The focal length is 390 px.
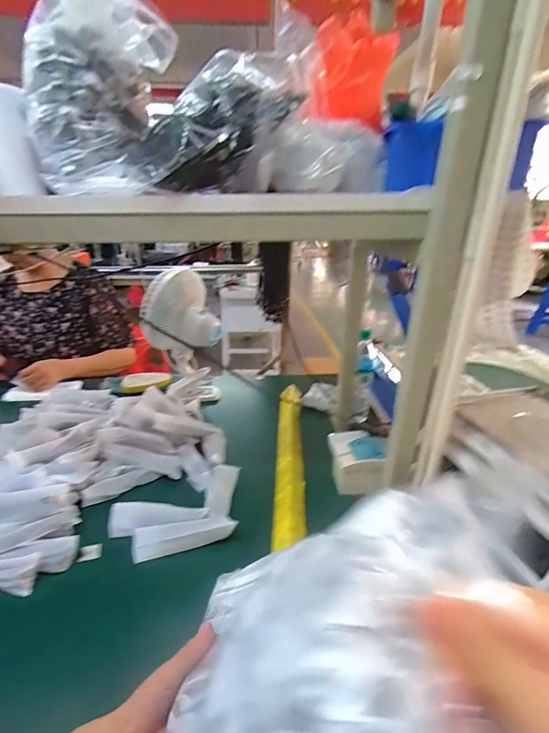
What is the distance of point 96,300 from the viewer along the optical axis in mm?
1265

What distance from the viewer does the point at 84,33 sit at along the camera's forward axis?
1.530 ft

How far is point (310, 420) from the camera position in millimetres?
1007

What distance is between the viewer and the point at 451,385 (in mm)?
535

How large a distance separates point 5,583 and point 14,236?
456mm

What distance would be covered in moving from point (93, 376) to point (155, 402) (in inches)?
18.70

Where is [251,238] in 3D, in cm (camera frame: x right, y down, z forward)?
(-3.0, -14.7, 49.3)

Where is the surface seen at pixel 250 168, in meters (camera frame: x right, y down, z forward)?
(-0.030, -0.217, 0.477)

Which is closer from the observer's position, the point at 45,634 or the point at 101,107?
the point at 101,107

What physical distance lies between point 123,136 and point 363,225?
30.5cm

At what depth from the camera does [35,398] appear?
3.525ft

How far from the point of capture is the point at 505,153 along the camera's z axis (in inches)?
17.73

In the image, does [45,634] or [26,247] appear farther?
[45,634]

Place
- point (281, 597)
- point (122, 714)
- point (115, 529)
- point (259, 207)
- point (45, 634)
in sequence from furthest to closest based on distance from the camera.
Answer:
1. point (45, 634)
2. point (115, 529)
3. point (259, 207)
4. point (122, 714)
5. point (281, 597)

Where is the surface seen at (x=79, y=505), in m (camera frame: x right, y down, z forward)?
(-0.349, 0.250, 0.652)

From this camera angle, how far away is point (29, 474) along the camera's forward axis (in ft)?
2.063

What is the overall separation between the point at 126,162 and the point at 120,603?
750 mm

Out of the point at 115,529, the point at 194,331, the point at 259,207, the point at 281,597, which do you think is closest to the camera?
the point at 281,597

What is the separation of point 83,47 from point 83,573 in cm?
79.8

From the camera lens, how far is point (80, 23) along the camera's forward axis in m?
0.485

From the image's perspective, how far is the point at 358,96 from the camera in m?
0.539

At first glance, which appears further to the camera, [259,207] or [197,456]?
[197,456]

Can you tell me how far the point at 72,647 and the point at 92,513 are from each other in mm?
268
